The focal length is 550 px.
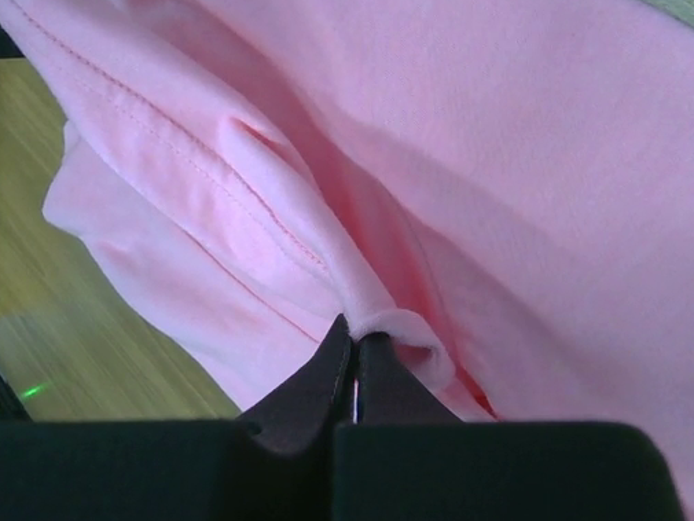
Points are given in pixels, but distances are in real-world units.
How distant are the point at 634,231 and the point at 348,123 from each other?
0.299ft

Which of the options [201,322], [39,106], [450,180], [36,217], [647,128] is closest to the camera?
[647,128]

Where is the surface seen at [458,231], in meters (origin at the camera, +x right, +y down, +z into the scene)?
(0.033, -0.008, 0.158)

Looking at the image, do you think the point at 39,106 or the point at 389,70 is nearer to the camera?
the point at 389,70

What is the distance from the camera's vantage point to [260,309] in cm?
21.5

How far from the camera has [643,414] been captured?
138 mm

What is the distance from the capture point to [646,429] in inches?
5.44

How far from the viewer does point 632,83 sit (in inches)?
4.67

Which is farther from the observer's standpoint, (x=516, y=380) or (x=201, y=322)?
(x=201, y=322)

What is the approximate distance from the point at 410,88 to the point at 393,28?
0.018 m

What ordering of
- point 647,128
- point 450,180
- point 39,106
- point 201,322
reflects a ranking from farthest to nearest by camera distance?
1. point 39,106
2. point 201,322
3. point 450,180
4. point 647,128

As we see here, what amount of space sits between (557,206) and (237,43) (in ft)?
0.412

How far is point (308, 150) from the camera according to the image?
18.3cm

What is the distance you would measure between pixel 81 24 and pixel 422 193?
111mm

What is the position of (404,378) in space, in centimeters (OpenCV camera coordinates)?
(1.1, 2.1, 9.8)

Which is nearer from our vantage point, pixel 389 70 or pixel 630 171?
pixel 630 171

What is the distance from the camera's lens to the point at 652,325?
130 millimetres

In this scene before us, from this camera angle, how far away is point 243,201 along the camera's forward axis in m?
0.171

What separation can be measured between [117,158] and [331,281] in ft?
0.272

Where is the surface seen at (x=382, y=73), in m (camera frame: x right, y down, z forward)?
(0.011, -0.055, 0.160)

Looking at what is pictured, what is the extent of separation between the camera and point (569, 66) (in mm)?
126

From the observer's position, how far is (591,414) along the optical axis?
147mm

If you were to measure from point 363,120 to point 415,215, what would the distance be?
3.4 cm
